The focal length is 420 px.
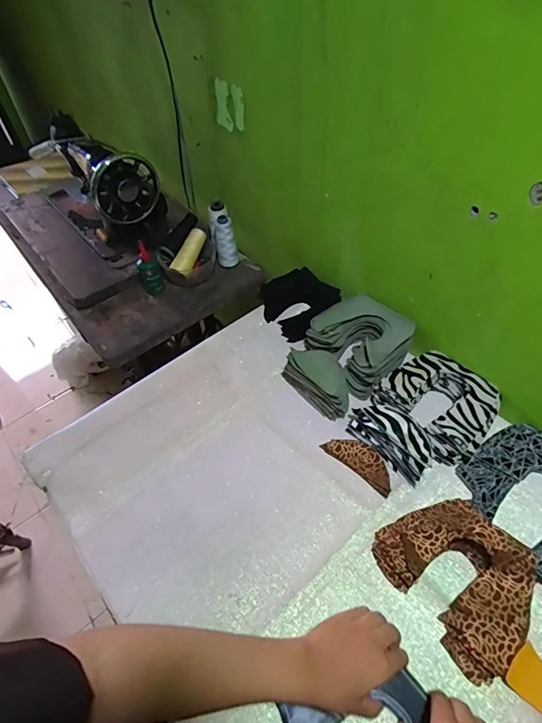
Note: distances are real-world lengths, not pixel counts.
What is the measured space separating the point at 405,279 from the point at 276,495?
39.6cm

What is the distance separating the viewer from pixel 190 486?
62.7 centimetres

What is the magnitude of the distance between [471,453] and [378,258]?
0.339 meters

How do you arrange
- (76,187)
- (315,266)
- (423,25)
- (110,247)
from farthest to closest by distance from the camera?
1. (76,187)
2. (110,247)
3. (315,266)
4. (423,25)

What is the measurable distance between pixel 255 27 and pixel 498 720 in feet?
3.217

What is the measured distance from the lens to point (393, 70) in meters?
0.526

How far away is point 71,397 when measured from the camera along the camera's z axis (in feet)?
5.715

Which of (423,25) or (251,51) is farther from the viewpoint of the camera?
(251,51)

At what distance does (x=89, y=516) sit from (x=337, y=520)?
0.360m

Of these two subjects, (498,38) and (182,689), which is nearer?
(182,689)

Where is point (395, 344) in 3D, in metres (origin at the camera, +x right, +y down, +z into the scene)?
(0.207, -0.029, 0.688)

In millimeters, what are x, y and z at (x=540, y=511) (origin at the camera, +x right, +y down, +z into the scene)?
(367, 204, 566)

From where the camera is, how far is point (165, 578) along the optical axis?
54.0cm

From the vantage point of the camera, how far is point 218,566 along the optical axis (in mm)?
546

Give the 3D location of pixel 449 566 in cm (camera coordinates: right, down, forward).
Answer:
(22.8, 26.1, 53.1)

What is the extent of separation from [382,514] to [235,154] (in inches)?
31.27

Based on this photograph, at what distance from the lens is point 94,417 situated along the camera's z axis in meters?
0.699

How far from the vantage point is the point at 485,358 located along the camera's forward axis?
2.095 ft

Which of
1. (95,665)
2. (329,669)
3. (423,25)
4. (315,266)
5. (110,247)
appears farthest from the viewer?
(110,247)

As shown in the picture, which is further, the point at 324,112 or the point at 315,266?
the point at 315,266

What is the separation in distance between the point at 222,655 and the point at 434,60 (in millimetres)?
663

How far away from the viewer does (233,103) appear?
0.793 m

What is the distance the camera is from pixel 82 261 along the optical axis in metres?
0.967
